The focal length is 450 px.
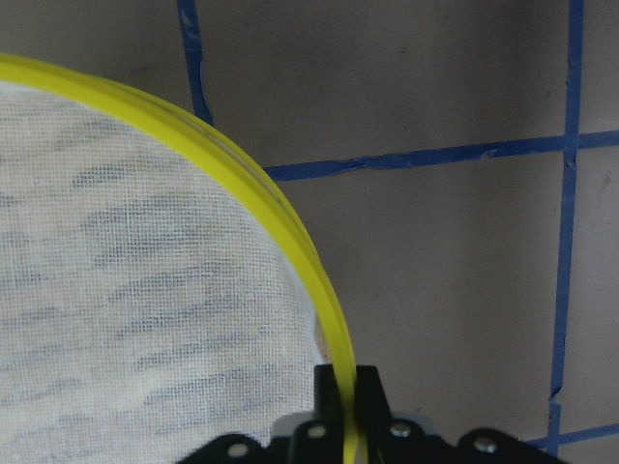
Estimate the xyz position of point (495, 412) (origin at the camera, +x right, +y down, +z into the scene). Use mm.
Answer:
(142, 139, 347)

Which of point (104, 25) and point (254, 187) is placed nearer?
point (254, 187)

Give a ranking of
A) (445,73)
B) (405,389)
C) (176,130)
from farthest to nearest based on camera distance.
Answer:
(405,389) → (445,73) → (176,130)

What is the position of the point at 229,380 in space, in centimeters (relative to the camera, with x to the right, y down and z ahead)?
(-3.1, 5.6, 17.0)

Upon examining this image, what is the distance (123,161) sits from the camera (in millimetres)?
151

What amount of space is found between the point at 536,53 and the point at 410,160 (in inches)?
4.05

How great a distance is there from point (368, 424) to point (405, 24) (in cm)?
23.2

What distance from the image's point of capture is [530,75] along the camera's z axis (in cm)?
28.5

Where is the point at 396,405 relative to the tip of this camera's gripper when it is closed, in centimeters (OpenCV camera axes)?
(5.1, 7.1, 17.3)

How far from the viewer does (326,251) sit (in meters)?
0.30

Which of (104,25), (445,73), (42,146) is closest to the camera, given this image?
(42,146)

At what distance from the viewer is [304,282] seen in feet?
0.43

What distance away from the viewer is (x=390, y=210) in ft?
0.97

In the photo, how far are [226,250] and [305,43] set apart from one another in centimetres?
15.8

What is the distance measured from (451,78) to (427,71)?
0.63 inches

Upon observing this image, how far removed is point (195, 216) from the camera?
15.8 centimetres

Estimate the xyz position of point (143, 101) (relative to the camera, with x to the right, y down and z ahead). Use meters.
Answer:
(-0.042, -0.033, 0.112)

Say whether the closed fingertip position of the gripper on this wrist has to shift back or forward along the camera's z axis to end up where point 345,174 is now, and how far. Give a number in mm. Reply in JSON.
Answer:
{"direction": "forward", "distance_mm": 125}

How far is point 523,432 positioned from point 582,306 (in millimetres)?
111

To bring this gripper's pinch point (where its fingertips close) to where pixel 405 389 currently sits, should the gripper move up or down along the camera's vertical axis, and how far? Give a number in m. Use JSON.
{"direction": "down", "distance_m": 0.058}

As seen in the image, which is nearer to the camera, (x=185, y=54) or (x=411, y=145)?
(x=185, y=54)

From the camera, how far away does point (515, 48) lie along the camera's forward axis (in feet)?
0.92

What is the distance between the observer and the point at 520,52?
0.921ft

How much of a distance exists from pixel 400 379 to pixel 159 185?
0.24 meters

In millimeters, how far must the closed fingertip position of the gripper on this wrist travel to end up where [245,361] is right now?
39

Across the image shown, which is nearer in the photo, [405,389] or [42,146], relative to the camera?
[42,146]

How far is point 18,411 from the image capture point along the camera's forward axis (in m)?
0.17
